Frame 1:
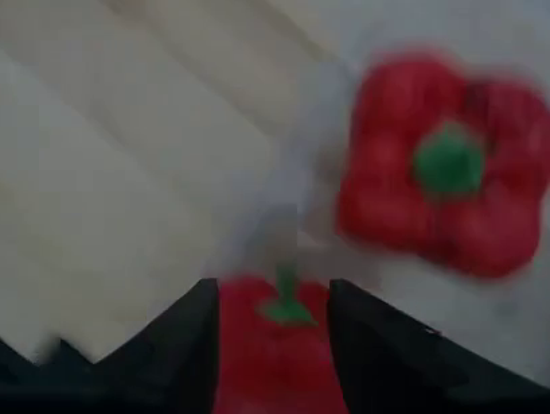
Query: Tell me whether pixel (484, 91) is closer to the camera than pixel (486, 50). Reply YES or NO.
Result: YES
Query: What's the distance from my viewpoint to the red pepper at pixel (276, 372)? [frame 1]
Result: 14 cm
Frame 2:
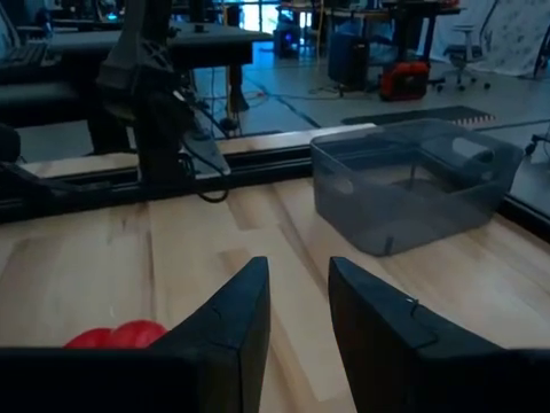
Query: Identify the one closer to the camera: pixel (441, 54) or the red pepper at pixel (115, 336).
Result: the red pepper at pixel (115, 336)
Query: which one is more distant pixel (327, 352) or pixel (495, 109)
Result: pixel (495, 109)
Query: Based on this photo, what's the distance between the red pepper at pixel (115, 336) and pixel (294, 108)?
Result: 357 cm
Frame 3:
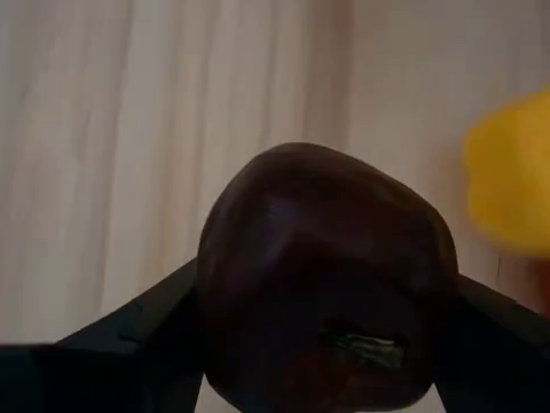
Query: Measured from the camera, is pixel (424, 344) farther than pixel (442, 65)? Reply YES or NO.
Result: NO
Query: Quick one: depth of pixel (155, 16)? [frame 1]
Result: 20 cm
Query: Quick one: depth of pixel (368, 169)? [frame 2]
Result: 49 cm
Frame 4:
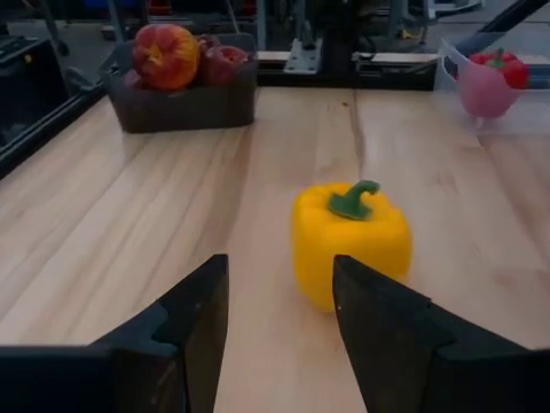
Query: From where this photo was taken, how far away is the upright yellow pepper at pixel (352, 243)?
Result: 21 cm
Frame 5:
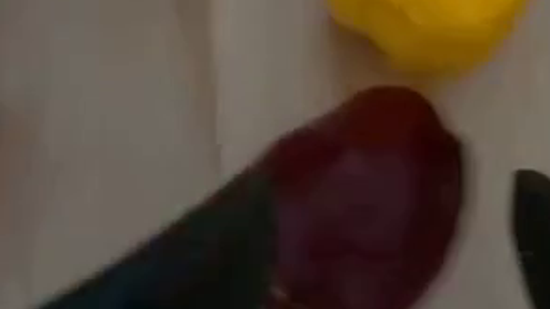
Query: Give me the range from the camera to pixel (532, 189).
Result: 9 cm
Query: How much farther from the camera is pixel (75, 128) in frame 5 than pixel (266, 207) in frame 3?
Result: 16 cm
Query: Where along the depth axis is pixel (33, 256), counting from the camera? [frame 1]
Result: 19 cm
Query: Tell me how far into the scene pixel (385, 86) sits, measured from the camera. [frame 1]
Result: 13 cm
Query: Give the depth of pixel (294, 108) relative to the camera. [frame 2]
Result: 361 cm
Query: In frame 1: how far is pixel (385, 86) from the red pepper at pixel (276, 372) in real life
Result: 9 cm
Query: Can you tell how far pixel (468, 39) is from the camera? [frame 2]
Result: 440 cm
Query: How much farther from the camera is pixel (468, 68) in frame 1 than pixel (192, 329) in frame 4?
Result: 14 cm
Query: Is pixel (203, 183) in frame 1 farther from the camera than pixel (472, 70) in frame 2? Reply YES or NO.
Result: NO
